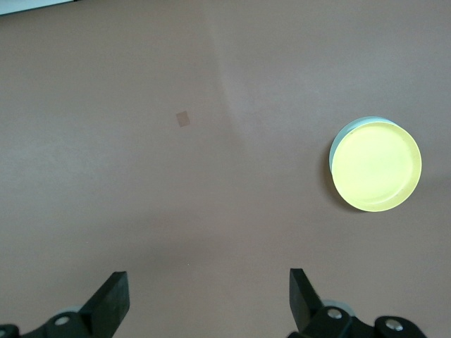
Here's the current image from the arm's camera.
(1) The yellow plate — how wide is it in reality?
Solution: Approximately 18.4 cm.
